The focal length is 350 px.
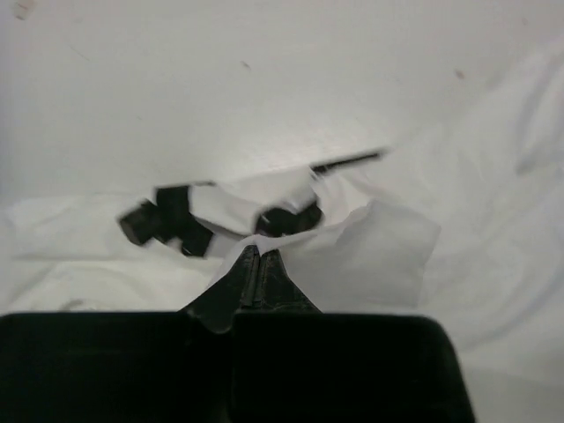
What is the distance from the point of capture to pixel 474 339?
1.043ft

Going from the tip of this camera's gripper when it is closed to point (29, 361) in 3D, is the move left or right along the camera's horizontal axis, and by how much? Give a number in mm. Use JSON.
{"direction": "left", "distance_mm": 17}

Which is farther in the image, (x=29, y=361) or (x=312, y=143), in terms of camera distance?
(x=312, y=143)

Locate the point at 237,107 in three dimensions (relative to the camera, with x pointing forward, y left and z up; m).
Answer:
(0.348, 0.038, 0.108)

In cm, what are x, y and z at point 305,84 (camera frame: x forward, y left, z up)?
(33.9, -3.0, 12.8)

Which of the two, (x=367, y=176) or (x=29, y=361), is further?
(x=367, y=176)

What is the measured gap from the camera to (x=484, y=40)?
0.319 m

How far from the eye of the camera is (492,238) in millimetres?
317

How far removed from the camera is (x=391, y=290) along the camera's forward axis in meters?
0.321

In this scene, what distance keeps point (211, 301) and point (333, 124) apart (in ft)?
0.925

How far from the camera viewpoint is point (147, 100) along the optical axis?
0.360 meters

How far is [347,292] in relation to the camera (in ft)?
1.031

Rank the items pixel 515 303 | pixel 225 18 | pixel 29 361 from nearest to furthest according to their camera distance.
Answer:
pixel 29 361 < pixel 515 303 < pixel 225 18

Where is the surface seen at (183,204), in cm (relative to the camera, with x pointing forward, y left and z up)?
(30.8, 8.2, 0.9)

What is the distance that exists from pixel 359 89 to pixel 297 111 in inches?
2.47

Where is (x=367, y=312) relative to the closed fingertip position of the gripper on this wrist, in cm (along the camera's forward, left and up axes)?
(16.8, -9.0, -7.3)

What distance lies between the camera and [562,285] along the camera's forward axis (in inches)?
12.19

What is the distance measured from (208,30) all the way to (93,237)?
9.74 inches

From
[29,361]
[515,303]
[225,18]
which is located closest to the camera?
[29,361]

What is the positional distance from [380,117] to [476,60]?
0.102 m

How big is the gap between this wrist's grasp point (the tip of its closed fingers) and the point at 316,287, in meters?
0.169

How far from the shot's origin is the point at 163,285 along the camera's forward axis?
356 mm

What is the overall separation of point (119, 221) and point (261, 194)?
0.139 meters

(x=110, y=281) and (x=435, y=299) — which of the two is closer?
(x=435, y=299)

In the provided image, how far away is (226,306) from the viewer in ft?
0.273

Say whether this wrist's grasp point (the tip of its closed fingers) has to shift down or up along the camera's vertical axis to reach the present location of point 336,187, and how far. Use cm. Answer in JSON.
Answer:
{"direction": "up", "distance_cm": 4.3}

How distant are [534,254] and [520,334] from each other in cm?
7.5
